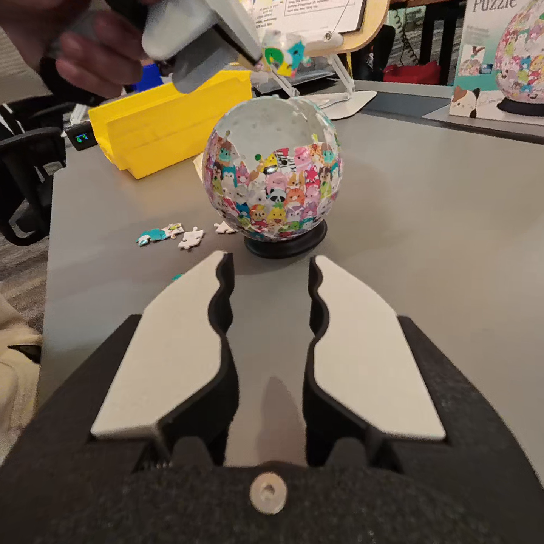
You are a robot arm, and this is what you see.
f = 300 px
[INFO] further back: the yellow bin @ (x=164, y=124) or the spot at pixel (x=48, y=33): The yellow bin @ (x=164, y=124)
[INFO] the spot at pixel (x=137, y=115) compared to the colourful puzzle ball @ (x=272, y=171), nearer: The colourful puzzle ball @ (x=272, y=171)
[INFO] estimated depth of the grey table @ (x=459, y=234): 27.9 cm
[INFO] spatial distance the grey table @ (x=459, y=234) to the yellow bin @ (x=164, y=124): 49.8 cm
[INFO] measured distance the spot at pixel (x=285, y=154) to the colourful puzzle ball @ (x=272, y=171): 1.5 cm
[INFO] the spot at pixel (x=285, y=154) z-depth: 23.3 cm
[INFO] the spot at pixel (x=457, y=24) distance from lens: 366.6 cm
